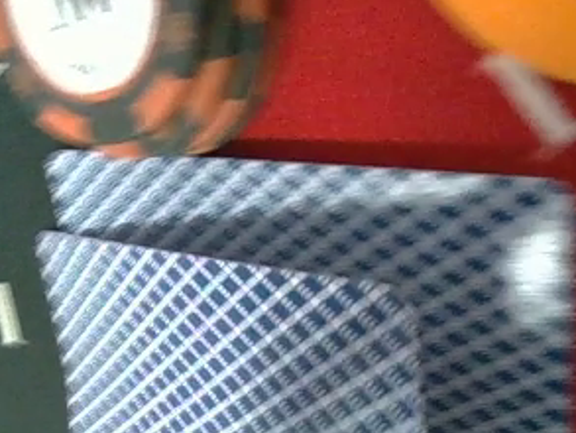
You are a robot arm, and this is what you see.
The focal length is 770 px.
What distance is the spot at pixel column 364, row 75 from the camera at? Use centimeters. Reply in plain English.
The spot at pixel column 364, row 75 sits 9.6 centimeters from the camera.
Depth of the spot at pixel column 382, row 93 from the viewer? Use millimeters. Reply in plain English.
Looking through the camera, the spot at pixel column 382, row 93 is about 95 millimeters away.
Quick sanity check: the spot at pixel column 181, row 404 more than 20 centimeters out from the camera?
nope
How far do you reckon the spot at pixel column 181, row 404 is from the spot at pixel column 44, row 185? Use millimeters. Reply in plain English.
The distance separating the spot at pixel column 181, row 404 and the spot at pixel column 44, row 185 is roughly 45 millimeters.
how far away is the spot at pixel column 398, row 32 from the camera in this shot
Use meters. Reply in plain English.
The spot at pixel column 398, row 32 appears at a camera distance of 0.092 meters.
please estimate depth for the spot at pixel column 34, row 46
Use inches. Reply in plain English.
From the lens, the spot at pixel column 34, row 46 is about 4.2 inches away.
